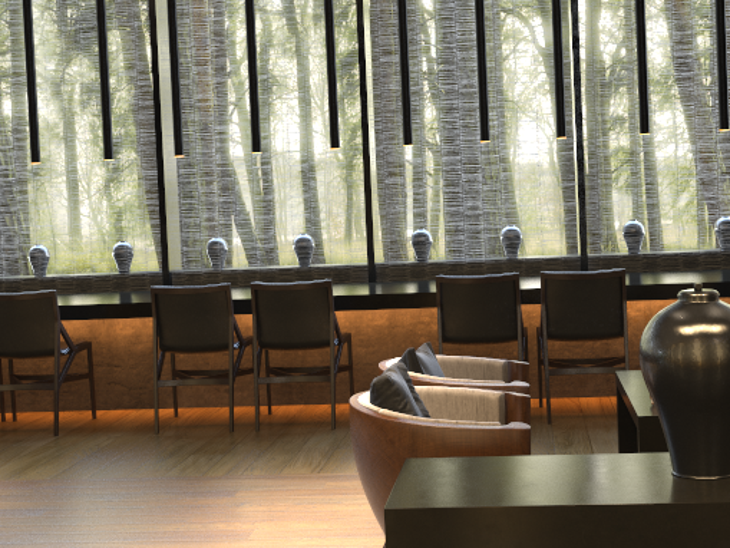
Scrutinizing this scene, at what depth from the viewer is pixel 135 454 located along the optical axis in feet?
21.7

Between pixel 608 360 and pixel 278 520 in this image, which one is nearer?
pixel 278 520

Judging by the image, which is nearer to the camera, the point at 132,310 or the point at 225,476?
the point at 225,476

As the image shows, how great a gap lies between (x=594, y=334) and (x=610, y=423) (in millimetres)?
496

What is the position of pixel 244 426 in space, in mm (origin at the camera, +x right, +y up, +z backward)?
(-684, -868, -7260)

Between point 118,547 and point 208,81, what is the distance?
16.3ft

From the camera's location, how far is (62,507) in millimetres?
5511

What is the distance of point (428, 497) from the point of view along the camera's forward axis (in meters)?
3.17

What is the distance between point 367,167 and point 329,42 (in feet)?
4.60

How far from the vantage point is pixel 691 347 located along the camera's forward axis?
123 inches

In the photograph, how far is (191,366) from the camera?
8.00 metres

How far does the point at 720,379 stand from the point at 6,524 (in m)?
3.26

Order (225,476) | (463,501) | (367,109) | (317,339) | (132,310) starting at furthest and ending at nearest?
(367,109) → (132,310) → (317,339) → (225,476) → (463,501)

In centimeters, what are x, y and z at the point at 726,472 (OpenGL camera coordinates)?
(91, -50, -321)

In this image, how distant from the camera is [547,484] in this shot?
3.24 m

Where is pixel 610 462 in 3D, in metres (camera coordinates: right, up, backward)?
(0.67, -0.51, -3.45)

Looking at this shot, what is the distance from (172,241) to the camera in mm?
9259

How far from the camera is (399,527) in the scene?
3.07m

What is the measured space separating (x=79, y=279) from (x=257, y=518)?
4637 millimetres

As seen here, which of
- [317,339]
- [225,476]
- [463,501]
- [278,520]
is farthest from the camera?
[317,339]

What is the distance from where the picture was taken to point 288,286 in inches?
277

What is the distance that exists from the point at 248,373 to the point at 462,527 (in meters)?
4.60

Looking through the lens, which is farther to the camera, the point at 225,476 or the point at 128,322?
the point at 128,322
